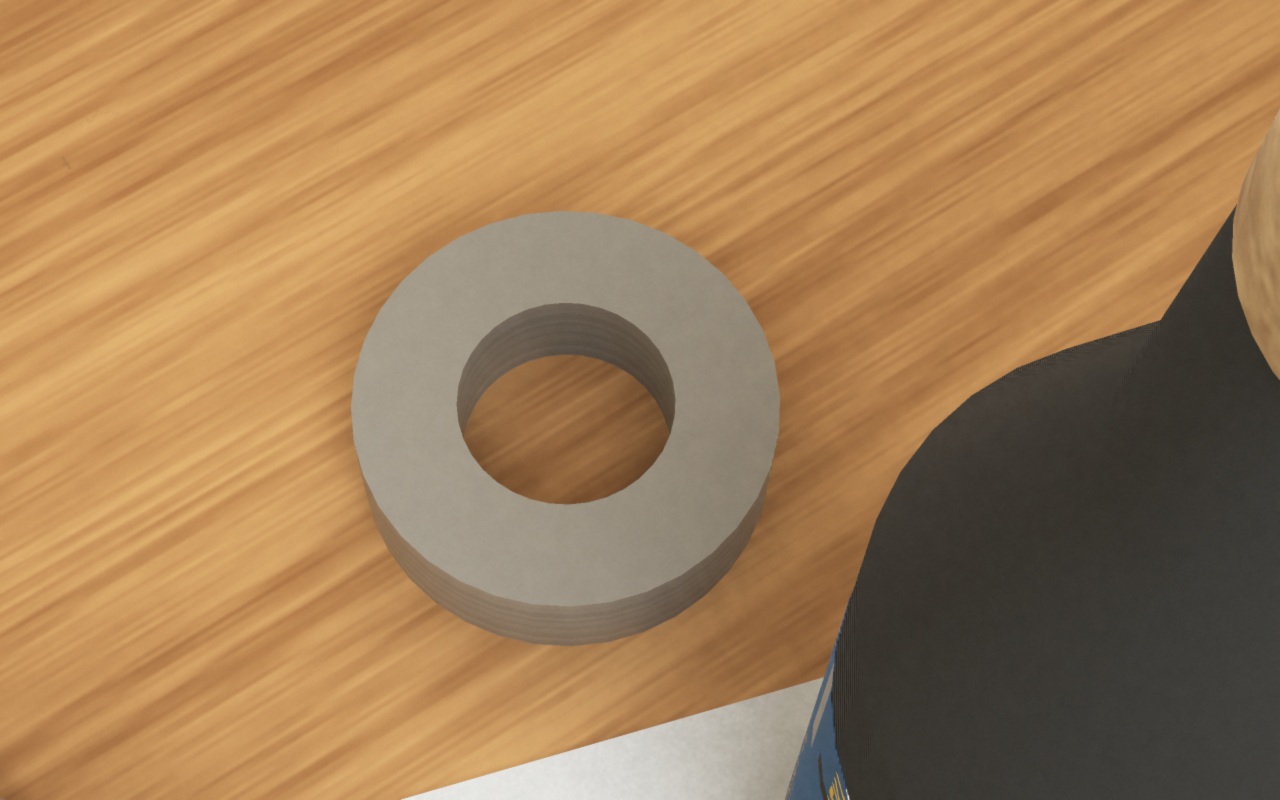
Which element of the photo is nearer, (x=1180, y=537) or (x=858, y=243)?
(x=1180, y=537)

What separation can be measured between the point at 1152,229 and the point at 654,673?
4.30 inches

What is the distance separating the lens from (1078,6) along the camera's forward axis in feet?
1.33

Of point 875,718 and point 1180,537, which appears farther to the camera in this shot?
point 875,718

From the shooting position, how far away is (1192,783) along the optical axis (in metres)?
0.19

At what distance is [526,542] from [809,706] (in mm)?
49

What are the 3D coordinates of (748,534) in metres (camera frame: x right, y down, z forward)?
(0.016, 0.020, 0.364)

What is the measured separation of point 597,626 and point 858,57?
0.360 feet

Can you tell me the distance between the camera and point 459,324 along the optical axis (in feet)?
1.18

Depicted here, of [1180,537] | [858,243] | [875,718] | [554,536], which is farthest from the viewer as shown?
[858,243]

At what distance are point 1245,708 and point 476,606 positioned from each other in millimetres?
186

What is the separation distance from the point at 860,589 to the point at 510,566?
0.13m

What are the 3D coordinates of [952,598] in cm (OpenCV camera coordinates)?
(2.6, 1.6, 20.2)

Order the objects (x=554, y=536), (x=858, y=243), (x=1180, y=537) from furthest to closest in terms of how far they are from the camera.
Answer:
(x=858, y=243), (x=554, y=536), (x=1180, y=537)

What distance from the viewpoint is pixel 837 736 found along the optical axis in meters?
0.24

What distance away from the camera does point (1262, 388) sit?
0.15 metres

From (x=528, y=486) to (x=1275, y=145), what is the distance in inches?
9.39

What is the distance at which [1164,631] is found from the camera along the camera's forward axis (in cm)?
17.9

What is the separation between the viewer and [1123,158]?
396 mm

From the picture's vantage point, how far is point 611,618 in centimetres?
35.1

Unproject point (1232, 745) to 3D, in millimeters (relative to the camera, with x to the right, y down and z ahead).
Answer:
(44, 26, 183)

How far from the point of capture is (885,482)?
1.223 ft
